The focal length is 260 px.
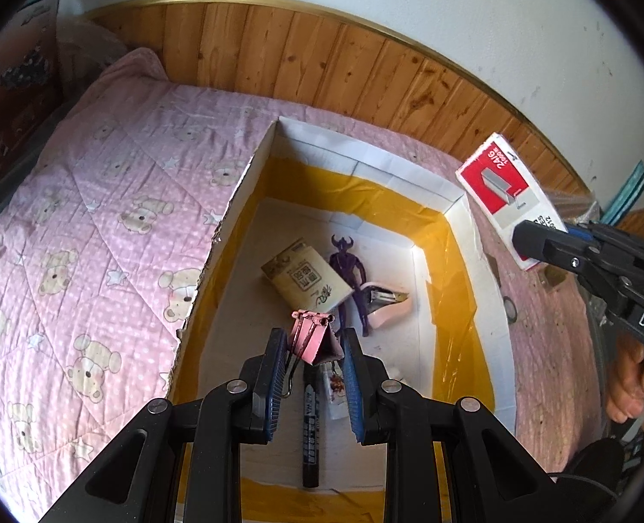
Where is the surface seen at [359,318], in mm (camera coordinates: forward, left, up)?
(270, -40, -60)

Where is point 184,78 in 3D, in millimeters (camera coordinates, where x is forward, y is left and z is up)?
(424, 299, 412)

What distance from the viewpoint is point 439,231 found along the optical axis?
30.1 centimetres

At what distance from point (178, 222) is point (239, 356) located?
16.5cm

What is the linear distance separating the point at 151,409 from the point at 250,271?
0.676 feet

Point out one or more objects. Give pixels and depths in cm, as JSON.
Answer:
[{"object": "pink stapler", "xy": [385, 305], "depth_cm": 26.6}, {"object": "tan card pack", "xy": [306, 279], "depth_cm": 24.4}, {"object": "pink bear quilt", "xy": [100, 224], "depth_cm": 22.9}, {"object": "pink binder clip", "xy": [312, 339], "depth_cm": 10.8}, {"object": "open cardboard box", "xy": [456, 224], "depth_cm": 27.2}, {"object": "black marker", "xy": [311, 434], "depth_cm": 18.7}]

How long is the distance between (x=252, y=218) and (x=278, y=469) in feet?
0.835

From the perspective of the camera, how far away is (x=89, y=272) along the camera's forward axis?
199 millimetres

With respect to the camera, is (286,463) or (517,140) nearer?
(286,463)

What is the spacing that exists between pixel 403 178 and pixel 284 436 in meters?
0.273

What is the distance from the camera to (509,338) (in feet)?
0.547

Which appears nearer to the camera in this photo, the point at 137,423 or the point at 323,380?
the point at 137,423

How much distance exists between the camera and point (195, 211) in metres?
0.281

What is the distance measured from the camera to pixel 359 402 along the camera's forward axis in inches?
2.89

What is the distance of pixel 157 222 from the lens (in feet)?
0.843

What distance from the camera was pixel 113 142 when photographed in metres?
0.297

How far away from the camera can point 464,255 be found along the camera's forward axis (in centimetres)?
25.0

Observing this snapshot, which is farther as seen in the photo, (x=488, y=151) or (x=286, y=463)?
(x=286, y=463)
